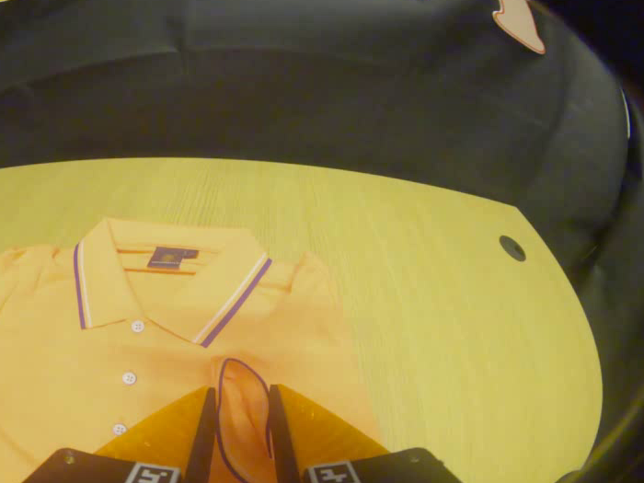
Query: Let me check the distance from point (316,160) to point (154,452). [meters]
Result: They're about 0.425 meters apart.
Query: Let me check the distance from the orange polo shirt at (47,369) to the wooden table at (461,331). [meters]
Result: They're about 0.333 meters apart.
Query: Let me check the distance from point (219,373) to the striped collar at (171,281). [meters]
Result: They're about 0.087 meters apart.
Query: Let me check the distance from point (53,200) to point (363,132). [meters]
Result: They're about 0.428 meters apart.
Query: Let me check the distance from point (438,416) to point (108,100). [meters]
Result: They're about 0.559 meters apart.
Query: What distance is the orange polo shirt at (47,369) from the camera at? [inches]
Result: Roughly 4.3 inches from the viewpoint.
